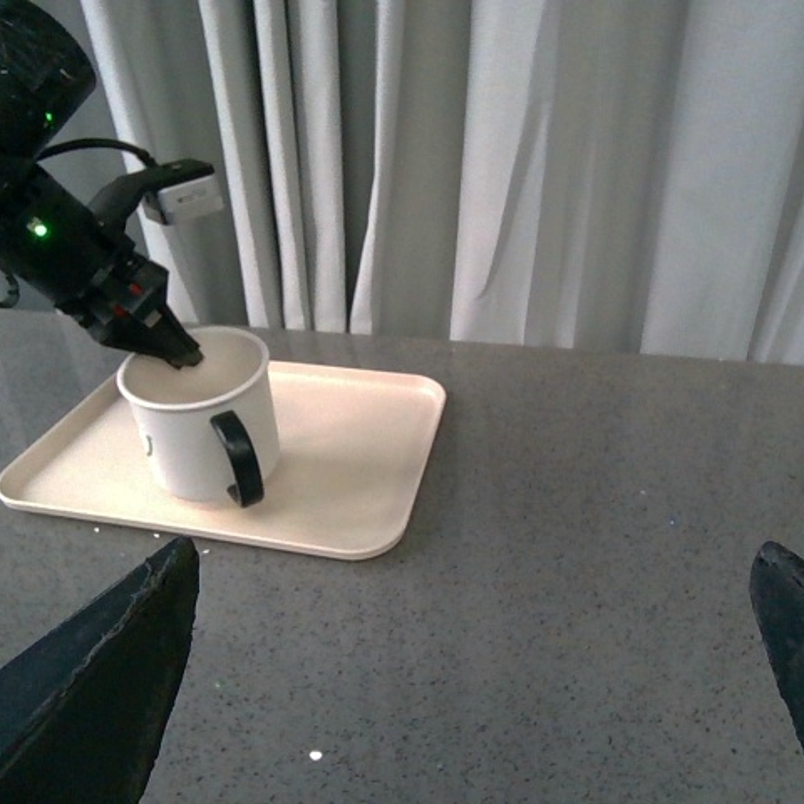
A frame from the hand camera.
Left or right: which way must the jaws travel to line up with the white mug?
Left, I think.

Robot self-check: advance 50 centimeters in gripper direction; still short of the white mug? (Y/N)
N

